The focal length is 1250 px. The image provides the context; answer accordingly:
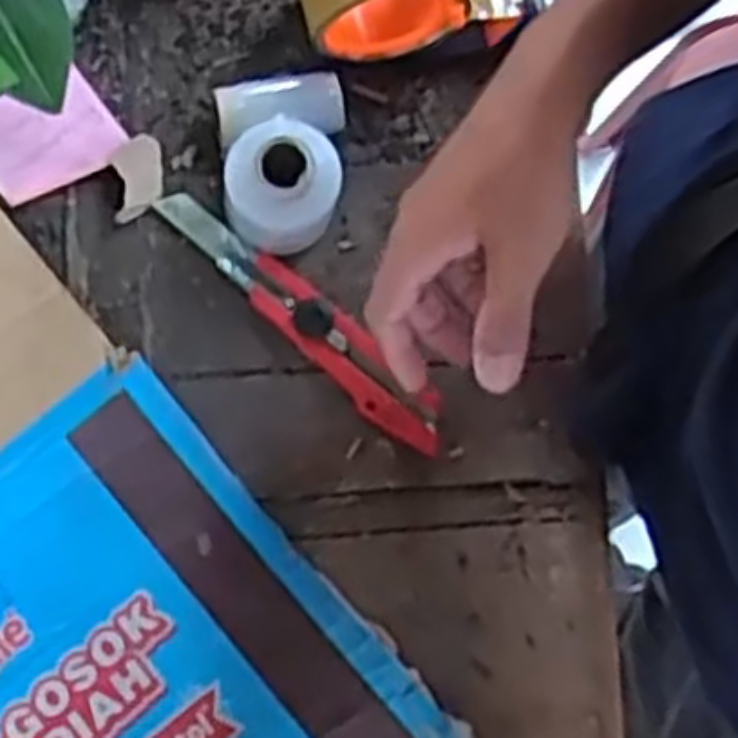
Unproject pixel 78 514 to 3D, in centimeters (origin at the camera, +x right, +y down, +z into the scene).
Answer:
(-14.3, 7.1, 62.0)

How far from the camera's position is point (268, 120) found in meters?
0.661

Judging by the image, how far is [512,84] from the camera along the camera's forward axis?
20.14 inches

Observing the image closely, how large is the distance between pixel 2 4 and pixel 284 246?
194mm

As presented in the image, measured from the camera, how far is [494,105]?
20.34 inches

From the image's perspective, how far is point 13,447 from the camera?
2.008 feet

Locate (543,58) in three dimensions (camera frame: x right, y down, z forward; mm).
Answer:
(71, -126, 503)

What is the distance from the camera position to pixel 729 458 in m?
0.515

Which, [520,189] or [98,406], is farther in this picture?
[98,406]

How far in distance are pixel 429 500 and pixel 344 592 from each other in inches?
2.50

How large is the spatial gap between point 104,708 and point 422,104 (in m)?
0.362

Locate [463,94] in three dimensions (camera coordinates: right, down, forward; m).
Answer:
(0.054, -0.157, 0.712)

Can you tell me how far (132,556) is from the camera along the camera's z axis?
627mm

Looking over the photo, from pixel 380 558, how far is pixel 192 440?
4.39 inches

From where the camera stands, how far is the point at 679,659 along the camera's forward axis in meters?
0.680

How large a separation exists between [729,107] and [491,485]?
228 millimetres

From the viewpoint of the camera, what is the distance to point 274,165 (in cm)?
62.1

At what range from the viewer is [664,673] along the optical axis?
2.298ft

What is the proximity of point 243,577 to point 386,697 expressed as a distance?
88mm
